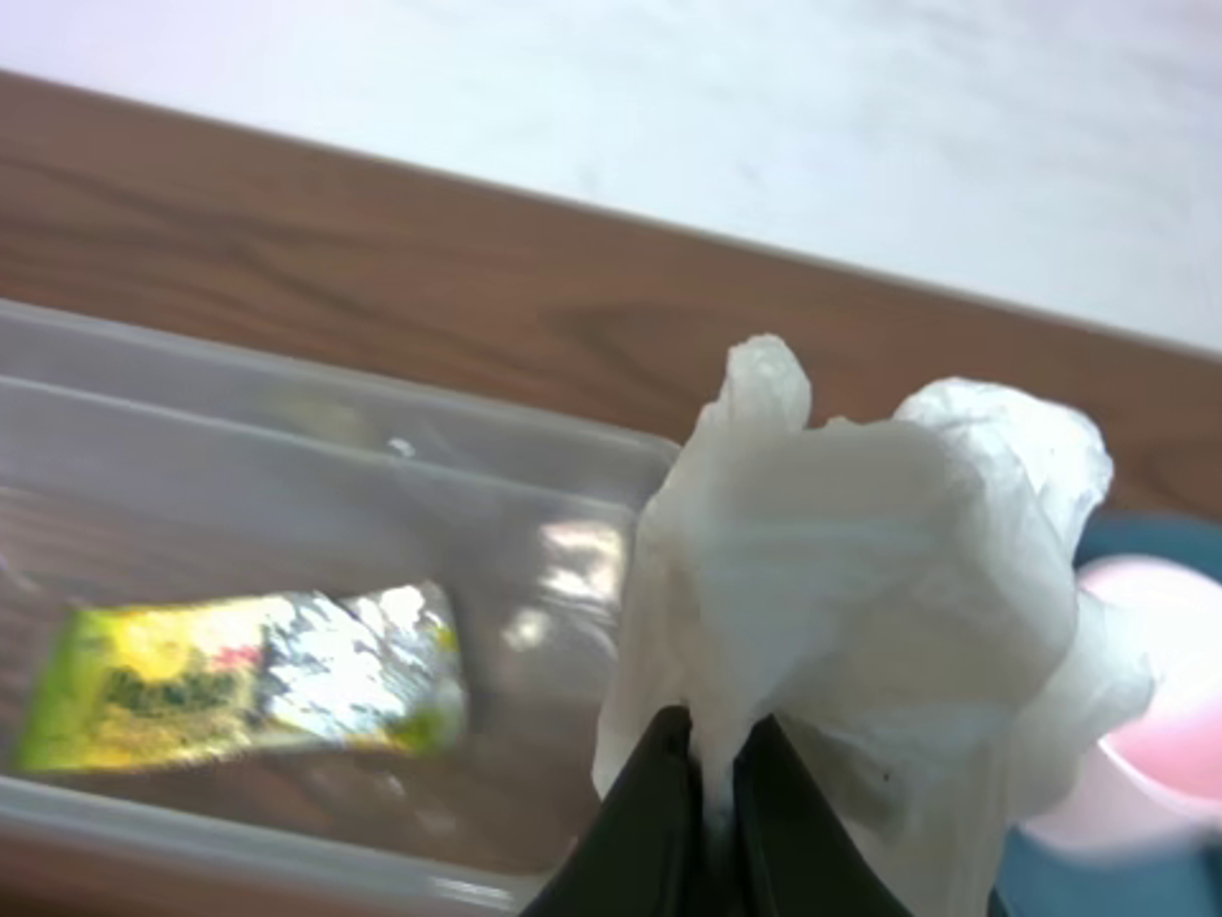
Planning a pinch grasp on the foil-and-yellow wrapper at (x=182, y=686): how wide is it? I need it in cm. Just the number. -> 5.1
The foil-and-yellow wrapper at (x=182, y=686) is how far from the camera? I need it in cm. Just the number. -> 26.7
